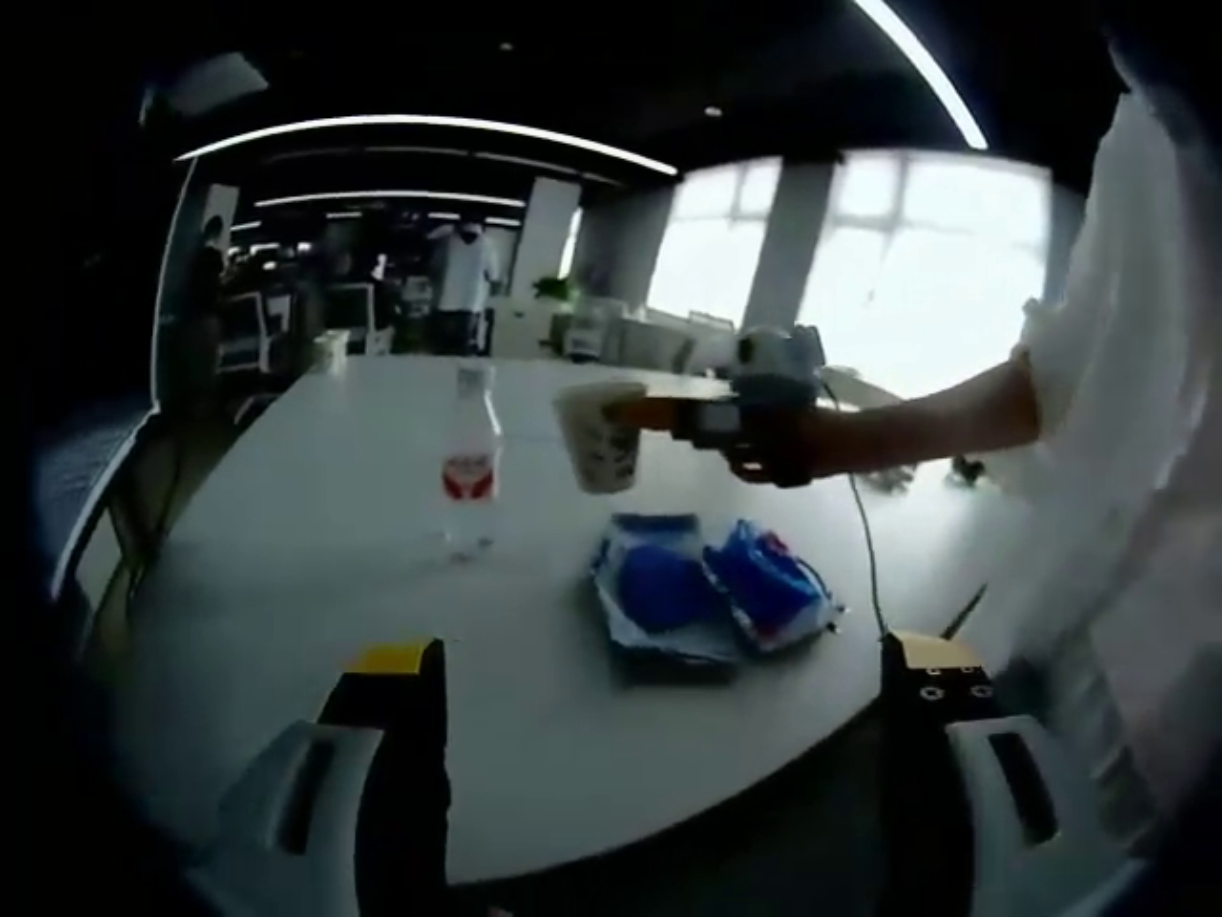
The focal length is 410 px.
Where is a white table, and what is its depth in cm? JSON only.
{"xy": [346, 574], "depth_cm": 27.8}
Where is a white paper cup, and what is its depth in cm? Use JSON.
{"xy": [600, 438], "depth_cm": 30.5}
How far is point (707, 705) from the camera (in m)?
0.27
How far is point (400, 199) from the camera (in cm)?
383.6
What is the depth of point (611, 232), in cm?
507.4
